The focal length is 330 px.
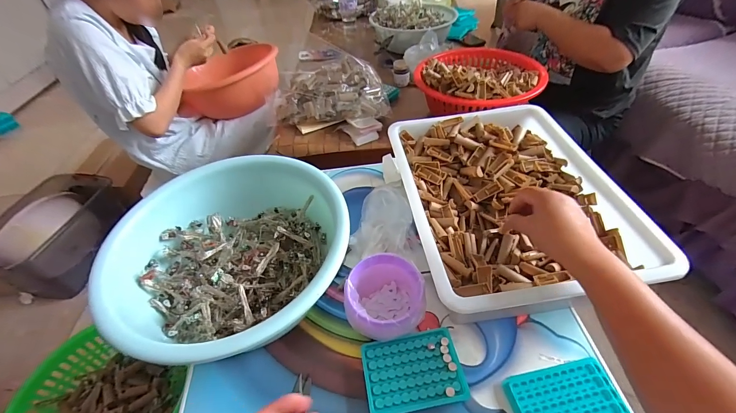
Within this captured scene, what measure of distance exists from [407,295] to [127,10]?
97.3 cm

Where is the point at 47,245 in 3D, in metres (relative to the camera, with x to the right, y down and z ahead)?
(-1.030, 0.126, 1.054)

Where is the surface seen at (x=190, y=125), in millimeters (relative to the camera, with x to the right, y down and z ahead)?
(-560, -255, 1034)

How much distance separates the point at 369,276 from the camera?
544 millimetres

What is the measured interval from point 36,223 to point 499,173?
4.535 feet

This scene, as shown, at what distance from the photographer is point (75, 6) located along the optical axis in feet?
2.439

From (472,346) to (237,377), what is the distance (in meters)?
0.355

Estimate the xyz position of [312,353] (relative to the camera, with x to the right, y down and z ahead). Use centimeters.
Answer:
(-8.2, 22.1, 49.0)

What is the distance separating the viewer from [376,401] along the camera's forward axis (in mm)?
427

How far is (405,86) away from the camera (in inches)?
41.55

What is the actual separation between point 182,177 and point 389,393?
50.2 centimetres

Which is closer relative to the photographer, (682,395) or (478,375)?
(682,395)

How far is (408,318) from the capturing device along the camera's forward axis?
1.423 feet

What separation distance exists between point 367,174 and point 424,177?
0.565 feet

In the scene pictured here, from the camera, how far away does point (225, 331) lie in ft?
1.632

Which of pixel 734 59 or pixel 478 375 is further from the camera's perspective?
pixel 734 59

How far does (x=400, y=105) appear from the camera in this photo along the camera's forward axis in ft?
3.379

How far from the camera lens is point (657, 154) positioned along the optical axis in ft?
3.370

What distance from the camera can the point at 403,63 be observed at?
1.031 metres

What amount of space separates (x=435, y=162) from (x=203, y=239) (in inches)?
17.64

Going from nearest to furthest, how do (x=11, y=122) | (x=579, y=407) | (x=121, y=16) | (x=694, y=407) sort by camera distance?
(x=694, y=407) < (x=579, y=407) < (x=121, y=16) < (x=11, y=122)

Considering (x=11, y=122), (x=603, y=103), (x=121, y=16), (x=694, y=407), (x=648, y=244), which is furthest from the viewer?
(x=11, y=122)

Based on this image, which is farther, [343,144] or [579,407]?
[343,144]
